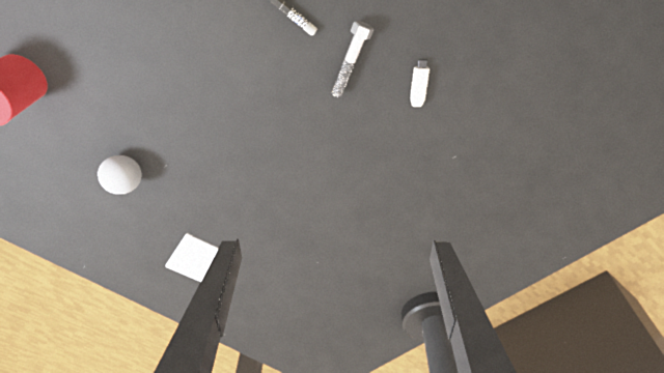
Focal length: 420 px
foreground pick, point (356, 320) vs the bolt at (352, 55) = bolt at (352, 55)
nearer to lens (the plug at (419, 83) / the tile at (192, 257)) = plug
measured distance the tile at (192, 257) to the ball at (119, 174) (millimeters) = 155
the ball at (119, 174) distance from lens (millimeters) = 412
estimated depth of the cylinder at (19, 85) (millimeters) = 360
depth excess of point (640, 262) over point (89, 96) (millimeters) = 1323
